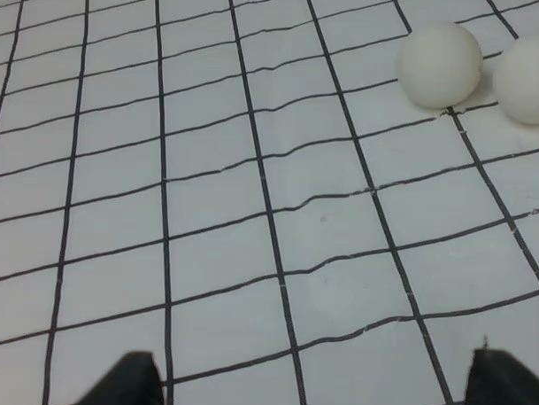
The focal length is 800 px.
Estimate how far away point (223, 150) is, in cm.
39.9
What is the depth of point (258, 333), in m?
0.308
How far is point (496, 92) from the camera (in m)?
0.369
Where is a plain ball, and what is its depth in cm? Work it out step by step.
Pixel: (439, 54)
Edge pixels: (399, 81), (480, 50)
Apparent span = sqrt((480 - 399)^2 + (81 - 50)^2) = 87 px
True span: about 4.0 cm
Distance from the camera = focal length * true span / apparent span = 800 * 4.0 / 87 = 36.8 cm
